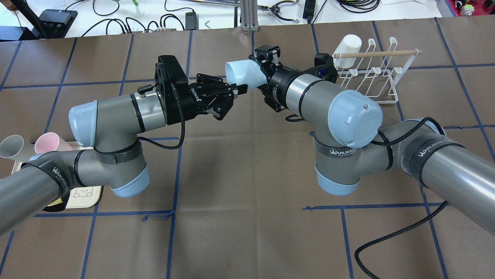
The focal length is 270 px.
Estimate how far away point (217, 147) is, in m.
0.874
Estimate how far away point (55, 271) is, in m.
0.748
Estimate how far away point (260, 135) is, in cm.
88.1
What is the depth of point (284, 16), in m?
1.199
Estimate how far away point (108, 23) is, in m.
1.225
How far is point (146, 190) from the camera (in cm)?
83.0
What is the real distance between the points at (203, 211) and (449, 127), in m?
0.818
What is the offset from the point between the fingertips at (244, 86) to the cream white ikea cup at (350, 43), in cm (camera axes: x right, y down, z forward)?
31.7, -17.4, 22.3
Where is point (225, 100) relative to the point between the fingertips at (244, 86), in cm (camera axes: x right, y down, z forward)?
-3.8, 3.8, -5.4
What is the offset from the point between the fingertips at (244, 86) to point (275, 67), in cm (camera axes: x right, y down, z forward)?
6.1, -2.6, -6.6
